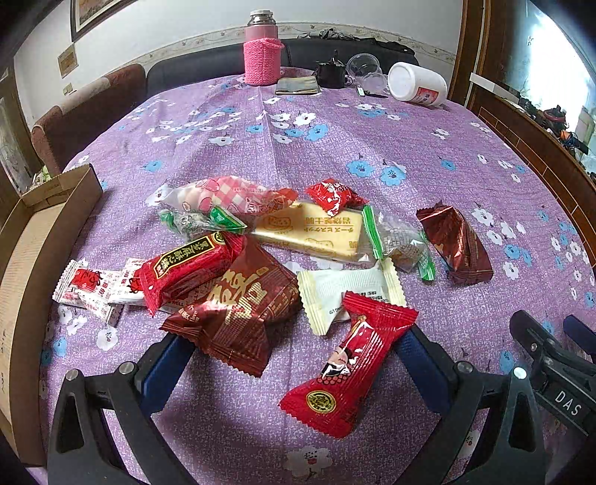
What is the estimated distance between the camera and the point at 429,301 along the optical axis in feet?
0.39

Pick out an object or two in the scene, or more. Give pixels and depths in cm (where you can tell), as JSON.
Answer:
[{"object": "large dark red foil packet", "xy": [238, 310], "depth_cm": 9.0}, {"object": "pink knit-sleeved flask", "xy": [263, 49]}, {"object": "cardboard box", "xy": [34, 239]}, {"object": "flat yellow biscuit pack", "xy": [313, 231], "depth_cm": 14.0}, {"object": "bright red glossy packet", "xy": [346, 377], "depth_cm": 8.2}, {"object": "white jar", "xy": [417, 86], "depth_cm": 29.7}]

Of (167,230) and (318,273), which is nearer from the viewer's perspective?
(318,273)

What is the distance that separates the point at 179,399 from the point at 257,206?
0.11 meters

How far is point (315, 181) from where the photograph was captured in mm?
181

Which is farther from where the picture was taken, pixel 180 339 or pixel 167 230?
pixel 167 230

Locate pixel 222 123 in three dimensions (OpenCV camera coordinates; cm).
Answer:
(-10.0, -17.4, 26.6)

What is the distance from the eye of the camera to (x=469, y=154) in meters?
0.23

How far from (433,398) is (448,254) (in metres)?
0.09

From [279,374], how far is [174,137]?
0.984 feet

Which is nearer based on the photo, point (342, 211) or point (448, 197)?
point (342, 211)

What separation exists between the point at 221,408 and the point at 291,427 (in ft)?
0.11

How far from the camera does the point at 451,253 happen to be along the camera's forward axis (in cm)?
11.4

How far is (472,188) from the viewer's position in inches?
7.38

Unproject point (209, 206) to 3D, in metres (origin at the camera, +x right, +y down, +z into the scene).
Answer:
(-0.053, -0.027, 0.131)

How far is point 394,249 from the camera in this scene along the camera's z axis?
117 mm

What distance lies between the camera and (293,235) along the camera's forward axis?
0.457 ft

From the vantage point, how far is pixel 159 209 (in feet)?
0.52
